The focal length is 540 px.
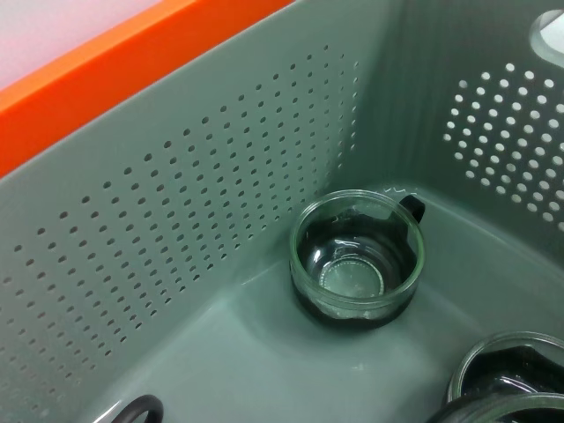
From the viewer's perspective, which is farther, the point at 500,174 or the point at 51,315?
the point at 500,174

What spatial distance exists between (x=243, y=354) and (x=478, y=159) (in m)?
0.177

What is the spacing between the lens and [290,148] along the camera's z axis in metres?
0.286

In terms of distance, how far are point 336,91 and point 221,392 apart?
17.6 centimetres

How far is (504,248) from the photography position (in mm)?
334

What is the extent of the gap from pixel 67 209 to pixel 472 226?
0.810 ft

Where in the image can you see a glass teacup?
(358, 260)

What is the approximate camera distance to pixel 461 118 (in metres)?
0.304

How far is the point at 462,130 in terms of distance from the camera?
1.014ft

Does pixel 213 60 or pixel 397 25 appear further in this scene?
pixel 397 25

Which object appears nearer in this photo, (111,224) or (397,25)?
(111,224)

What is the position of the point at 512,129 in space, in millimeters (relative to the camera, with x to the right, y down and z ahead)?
(125, -46, 287)

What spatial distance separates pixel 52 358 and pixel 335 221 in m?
0.170

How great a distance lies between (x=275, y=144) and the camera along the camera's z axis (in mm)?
275

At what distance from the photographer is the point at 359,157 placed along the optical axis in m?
0.337

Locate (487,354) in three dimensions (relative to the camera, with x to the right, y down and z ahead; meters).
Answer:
(0.106, 0.070, 0.272)

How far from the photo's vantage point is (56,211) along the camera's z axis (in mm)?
204

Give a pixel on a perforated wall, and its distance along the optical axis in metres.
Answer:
[175, 263], 0.278 metres

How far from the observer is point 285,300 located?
1.076 feet
